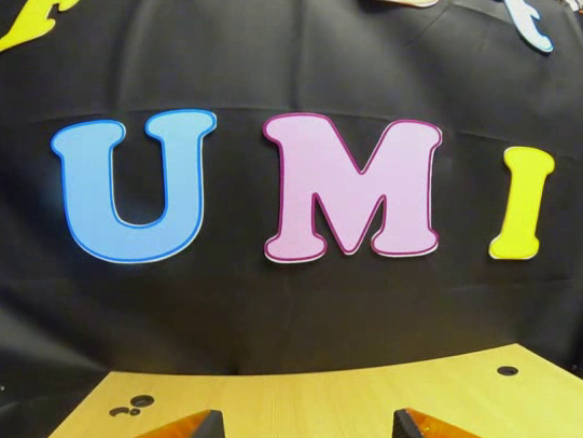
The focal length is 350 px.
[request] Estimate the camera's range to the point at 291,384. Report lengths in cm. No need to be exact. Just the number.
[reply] 66
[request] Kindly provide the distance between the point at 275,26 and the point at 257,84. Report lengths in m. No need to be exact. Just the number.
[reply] 0.15
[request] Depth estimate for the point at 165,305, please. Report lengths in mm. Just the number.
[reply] 636
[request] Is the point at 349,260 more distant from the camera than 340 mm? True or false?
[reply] true
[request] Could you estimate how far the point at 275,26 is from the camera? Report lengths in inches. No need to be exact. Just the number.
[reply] 23
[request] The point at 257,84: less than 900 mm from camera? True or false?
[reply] true
